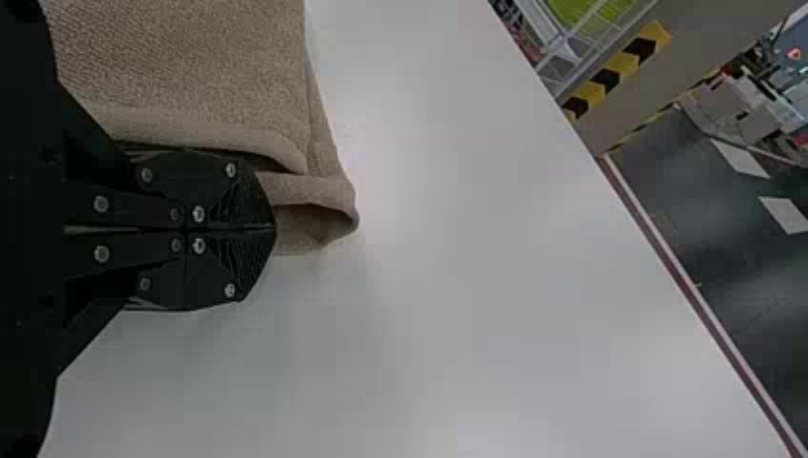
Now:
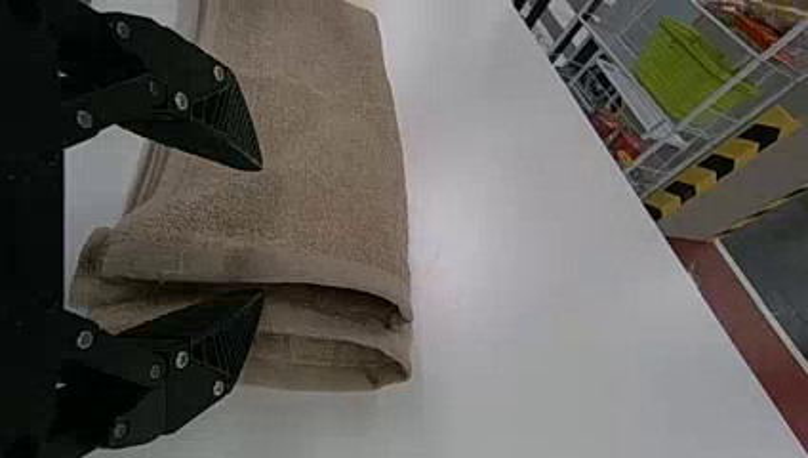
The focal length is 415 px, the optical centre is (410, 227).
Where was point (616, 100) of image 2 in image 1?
[519, 18]
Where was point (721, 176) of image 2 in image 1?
[608, 90]
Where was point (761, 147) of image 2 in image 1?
[640, 61]
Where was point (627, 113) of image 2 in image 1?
[528, 29]
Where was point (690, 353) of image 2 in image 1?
[568, 171]
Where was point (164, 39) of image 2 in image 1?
moved
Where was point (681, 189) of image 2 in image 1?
[576, 105]
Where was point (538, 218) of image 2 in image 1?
[425, 48]
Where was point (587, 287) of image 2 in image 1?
[474, 109]
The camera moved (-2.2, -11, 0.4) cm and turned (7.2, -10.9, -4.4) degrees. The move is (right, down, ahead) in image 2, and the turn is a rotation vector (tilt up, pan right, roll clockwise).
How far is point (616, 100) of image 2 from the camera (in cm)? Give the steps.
In image 1: (519, 18)
Lens distortion: small
Corrected for the turn = (519, 18) rotated by (-7.2, 10.9, 4.4) degrees = (615, 79)
Disparity in y = 79 - 100 = -21 px
Pixels from centre = 79 - 227 = -148 px
Depth = (focal length * move down - pixels from centre * move ahead) / disparity = (415 * (-11) - (-148) * 0.4) / (-21) = (-4565 - (-59.2)) / (-21) = -4505.8 / (-21) = 214.6 cm
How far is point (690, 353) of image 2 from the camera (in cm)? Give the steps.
In image 1: (568, 171)
Lens distortion: small
Corrected for the turn = (568, 171) rotated by (-7.2, 10.9, 4.4) degrees = (667, 237)
Disparity in y = 237 - 353 = -116 px
Pixels from centre = 237 - 227 = 10 px
Depth = (focal length * move down - pixels from centre * move ahead) / disparity = (415 * (-11) - 10 * 0.4) / (-116) = (-4565 - 4) / (-116) = -4569 / (-116) = 39.4 cm
